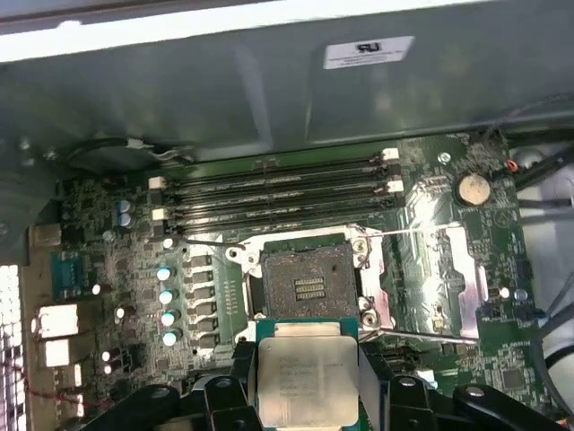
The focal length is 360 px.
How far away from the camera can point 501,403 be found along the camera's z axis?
0.324 feet

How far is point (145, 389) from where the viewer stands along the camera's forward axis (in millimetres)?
107

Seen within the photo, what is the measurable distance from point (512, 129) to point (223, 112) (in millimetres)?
203

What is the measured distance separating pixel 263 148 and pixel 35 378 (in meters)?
0.189

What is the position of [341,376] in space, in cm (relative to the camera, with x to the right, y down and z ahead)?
(2.4, 6.7, 15.1)

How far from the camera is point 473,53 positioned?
137mm

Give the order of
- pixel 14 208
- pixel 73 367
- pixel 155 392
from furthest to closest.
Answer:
1. pixel 73 367
2. pixel 14 208
3. pixel 155 392

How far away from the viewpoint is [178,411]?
103mm

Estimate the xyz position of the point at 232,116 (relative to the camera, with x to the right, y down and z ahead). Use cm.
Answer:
(-2.5, -5.0, 17.4)

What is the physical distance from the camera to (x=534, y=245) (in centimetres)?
24.2

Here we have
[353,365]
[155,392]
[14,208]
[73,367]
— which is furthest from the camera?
[73,367]

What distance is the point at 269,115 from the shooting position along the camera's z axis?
17.7 cm

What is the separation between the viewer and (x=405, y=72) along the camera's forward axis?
0.148 meters

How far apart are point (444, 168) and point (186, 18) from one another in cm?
19.7

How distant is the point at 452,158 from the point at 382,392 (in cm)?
17.5

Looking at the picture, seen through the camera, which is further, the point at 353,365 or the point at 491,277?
the point at 491,277

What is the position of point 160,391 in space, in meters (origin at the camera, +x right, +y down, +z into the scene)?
(-0.038, 0.052, 0.107)

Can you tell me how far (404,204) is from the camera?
0.715ft

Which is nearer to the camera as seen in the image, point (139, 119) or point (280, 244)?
point (139, 119)

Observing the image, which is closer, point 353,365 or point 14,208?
point 353,365

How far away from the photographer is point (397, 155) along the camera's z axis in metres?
0.220

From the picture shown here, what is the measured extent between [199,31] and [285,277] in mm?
164

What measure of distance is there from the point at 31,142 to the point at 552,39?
22.7 centimetres
